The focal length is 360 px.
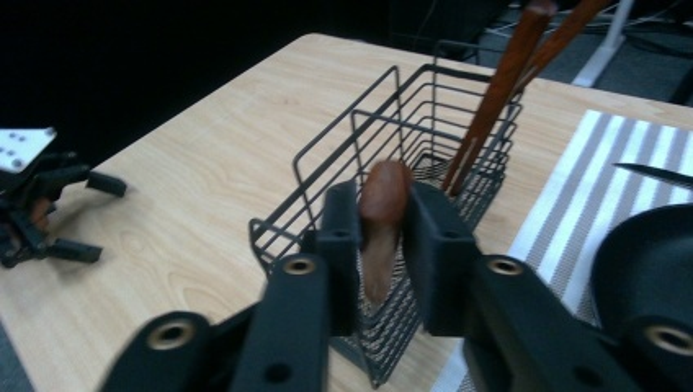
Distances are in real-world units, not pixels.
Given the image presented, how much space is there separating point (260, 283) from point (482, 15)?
1.982 metres

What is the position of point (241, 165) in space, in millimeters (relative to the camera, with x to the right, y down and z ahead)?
(-129, -39, 441)

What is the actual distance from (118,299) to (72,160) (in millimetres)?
190

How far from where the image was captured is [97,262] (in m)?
0.367

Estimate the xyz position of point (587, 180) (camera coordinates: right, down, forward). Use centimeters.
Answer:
(23.7, -1.6, 34.4)

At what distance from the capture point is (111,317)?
1.046 ft

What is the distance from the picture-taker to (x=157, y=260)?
35.6cm

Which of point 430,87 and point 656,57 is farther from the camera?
point 656,57

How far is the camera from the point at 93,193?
17.59 inches

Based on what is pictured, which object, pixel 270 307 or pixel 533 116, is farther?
pixel 533 116

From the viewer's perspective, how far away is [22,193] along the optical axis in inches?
13.51

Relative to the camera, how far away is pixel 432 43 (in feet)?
5.794

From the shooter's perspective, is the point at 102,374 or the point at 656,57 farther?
the point at 656,57

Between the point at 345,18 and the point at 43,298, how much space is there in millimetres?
1127

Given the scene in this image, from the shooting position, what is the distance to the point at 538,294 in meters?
0.061

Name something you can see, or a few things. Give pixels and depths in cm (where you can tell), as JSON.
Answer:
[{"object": "brown wooden utensil handle", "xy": [384, 180], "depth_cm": 9.6}, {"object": "black wire rack", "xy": [384, 115]}]

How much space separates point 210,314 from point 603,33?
221.8 cm

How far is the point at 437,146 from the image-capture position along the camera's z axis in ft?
1.331
